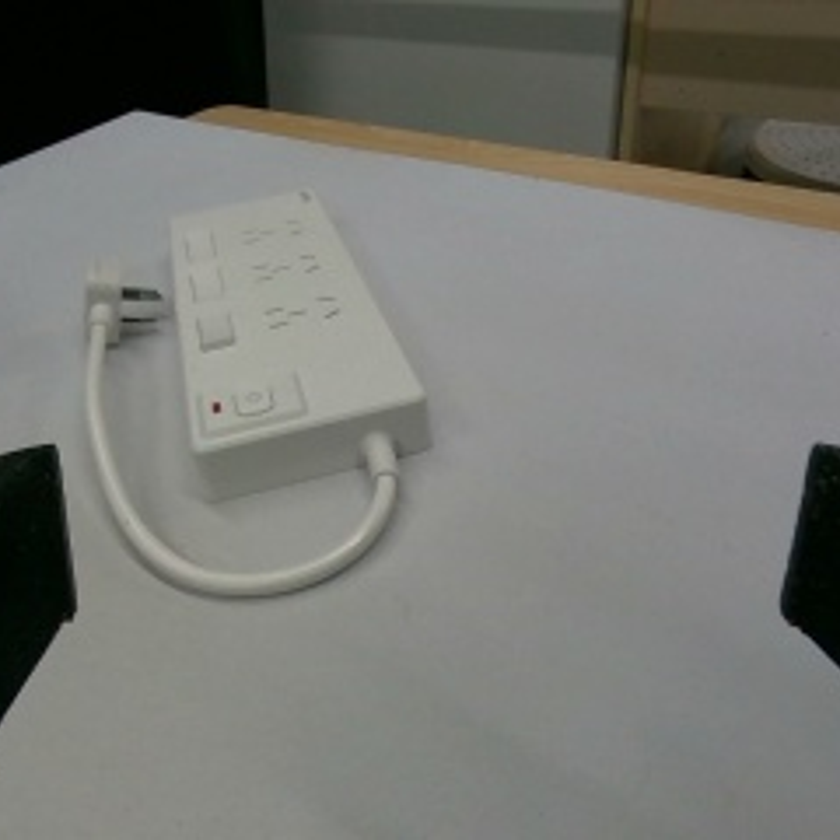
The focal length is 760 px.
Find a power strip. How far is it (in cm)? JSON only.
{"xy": [299, 376], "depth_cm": 29.1}
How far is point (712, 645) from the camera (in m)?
0.210
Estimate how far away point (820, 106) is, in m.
1.284
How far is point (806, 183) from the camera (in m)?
1.617
